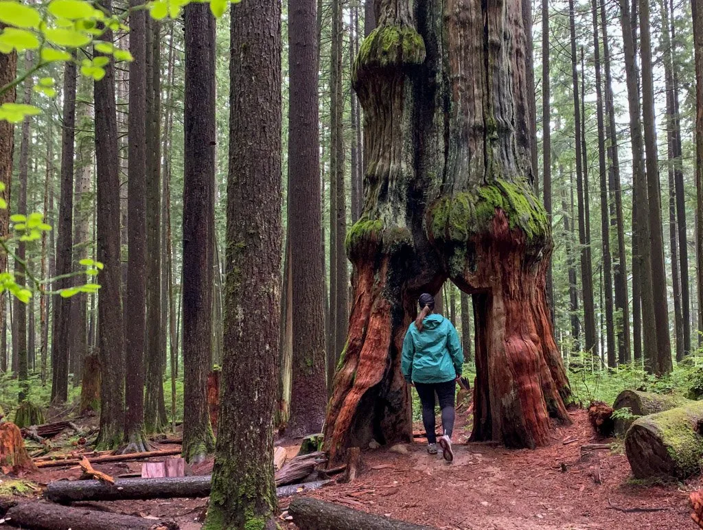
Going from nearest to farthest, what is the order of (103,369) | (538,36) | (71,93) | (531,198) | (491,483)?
(491,483) < (531,198) < (103,369) < (71,93) < (538,36)

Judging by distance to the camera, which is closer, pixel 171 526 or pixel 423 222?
pixel 171 526

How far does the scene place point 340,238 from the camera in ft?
48.6

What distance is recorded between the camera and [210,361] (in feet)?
34.1

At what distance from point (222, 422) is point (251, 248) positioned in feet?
5.24

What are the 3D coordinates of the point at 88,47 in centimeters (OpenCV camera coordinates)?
(-705, -585, 1409)

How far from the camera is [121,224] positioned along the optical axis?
1916 centimetres

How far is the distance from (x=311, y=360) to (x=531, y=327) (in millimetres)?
4128

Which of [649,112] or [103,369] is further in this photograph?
[649,112]

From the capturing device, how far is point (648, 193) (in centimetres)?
1345

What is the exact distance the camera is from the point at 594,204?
30797 mm

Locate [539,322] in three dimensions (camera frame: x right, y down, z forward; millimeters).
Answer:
(2810, 858, 7859)

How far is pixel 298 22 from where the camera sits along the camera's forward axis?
10352 mm

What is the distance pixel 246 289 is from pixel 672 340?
34843 mm

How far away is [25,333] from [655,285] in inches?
708

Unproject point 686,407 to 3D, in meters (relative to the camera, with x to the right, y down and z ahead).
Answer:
(3.53, 1.50, 5.55)

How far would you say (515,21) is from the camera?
836 cm

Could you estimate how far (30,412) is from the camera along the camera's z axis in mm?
13508

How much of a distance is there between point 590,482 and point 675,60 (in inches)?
686

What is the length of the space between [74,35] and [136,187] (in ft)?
34.1

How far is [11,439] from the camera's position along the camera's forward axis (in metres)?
7.97

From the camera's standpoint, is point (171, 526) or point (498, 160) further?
point (498, 160)

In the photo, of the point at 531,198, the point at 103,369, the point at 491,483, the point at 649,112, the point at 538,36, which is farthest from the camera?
the point at 538,36
